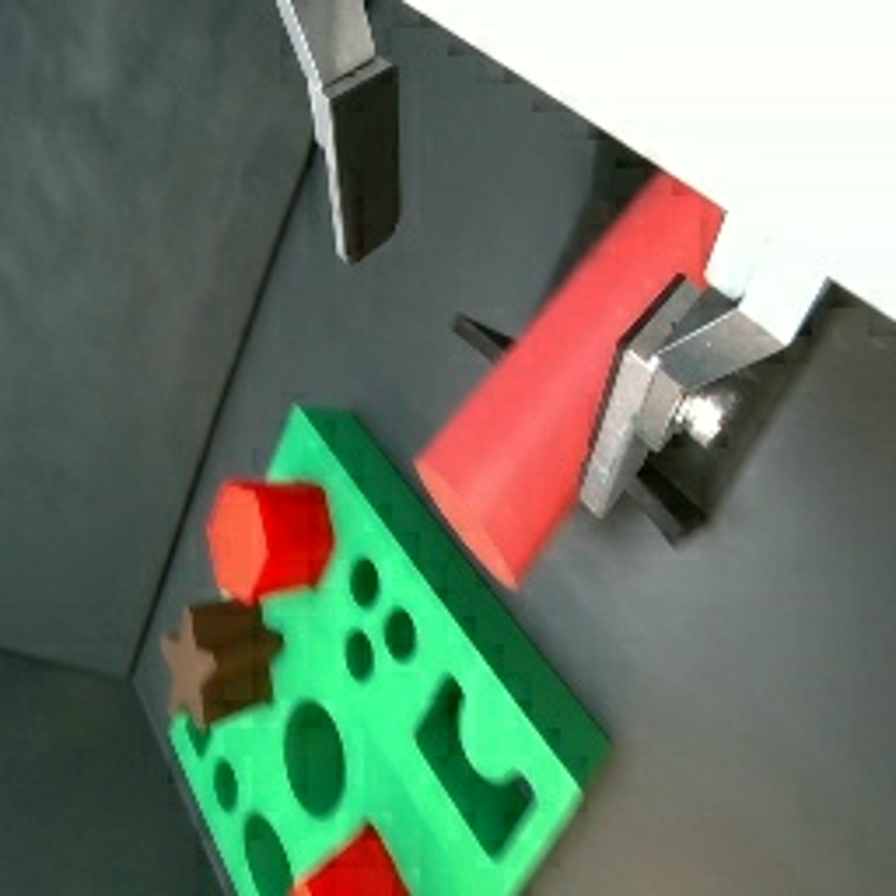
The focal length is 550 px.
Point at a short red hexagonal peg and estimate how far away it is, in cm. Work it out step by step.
Pixel: (267, 540)
Edge pixels: (211, 542), (334, 542)
Apparent span = 334 - 211 = 123 px
Real span ≈ 6.7 cm
Depth = focal length * real span / apparent span = 550 * 6.7 / 123 = 30.0 cm
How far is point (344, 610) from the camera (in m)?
0.32
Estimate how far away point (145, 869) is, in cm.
44.4
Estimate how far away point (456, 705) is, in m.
0.32
